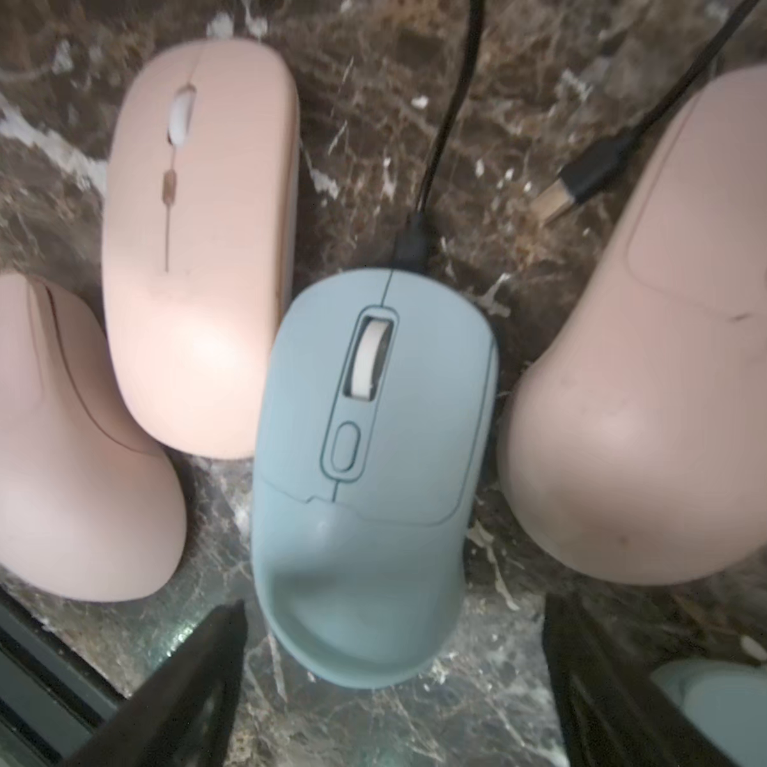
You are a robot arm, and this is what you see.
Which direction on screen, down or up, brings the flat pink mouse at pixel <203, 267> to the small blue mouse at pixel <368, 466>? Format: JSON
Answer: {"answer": "down"}
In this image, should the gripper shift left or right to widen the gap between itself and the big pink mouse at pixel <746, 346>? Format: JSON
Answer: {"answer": "left"}
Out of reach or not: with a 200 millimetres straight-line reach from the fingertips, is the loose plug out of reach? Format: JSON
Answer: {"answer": false}
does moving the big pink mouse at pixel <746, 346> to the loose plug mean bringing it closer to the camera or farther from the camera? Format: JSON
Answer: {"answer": "farther"}
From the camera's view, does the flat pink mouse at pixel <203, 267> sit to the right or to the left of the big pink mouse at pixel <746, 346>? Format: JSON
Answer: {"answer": "left"}
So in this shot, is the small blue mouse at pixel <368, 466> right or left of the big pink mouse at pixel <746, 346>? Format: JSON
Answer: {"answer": "left"}
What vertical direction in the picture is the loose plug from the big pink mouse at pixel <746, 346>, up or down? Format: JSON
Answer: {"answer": "up"}
